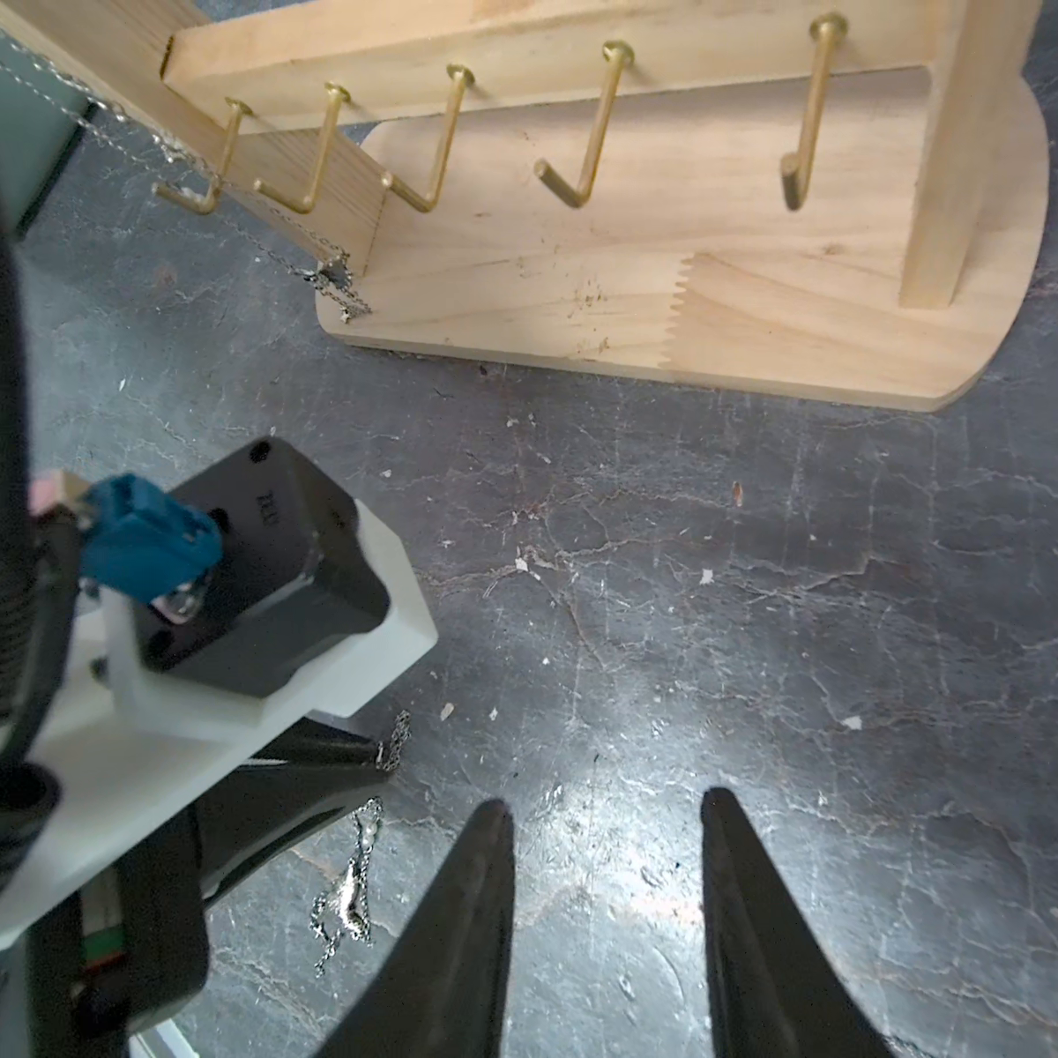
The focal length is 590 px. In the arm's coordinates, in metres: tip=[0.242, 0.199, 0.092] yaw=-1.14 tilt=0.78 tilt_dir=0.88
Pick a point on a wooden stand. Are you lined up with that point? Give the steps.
Wooden stand: at (853, 299)
Going straight down, the gripper lands at: (716, 767)
Error right in the image ~ 0.046 m
Error up in the image ~ 0.120 m
Image right, in the arm's axes = (cos(yaw), sin(yaw)) = (cos(-1.14), sin(-1.14)) = (0.418, -0.909)
Image up, in the arm's axes = (-sin(yaw), cos(yaw)) = (0.909, 0.418)
Move = error right * image right + error up * image up = 0.046 * (0.418, -0.909) + 0.120 * (0.909, 0.418) = (0.128, 0.008) m
Goal = tip + move = (0.242, 0.199) + (0.128, 0.008) = (0.370, 0.207) m
Length of the move = sqrt(0.128**2 + 0.008**2) = 0.128 m
Lined up (within 0.02 m)? 0.128 >= 0.02, so no
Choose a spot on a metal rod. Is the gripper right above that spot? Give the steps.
Metal rod: at (618, 56)
Going straight down, the gripper lands at: (716, 767)
Error right in the image ~ 0.005 m, ignoring height (the point only appears left of the landing spot because of the viewpoint)
Error up in the image ~ 0.138 m
Image right, in the arm's axes = (cos(yaw), sin(yaw)) = (cos(-1.14), sin(-1.14)) = (0.418, -0.909)
Image up, in the arm's axes = (-sin(yaw), cos(yaw)) = (0.909, 0.418)
Move = error right * image right + error up * image up = 0.005 * (0.418, -0.909) + 0.138 * (0.909, 0.418) = (0.128, 0.053) m
Goal = tip + move = (0.242, 0.199) + (0.128, 0.053) = (0.370, 0.252) m
Length of the move = sqrt(0.128**2 + 0.053**2) = 0.139 m
Lined up (within 0.02 m)? 0.139 >= 0.02, so no
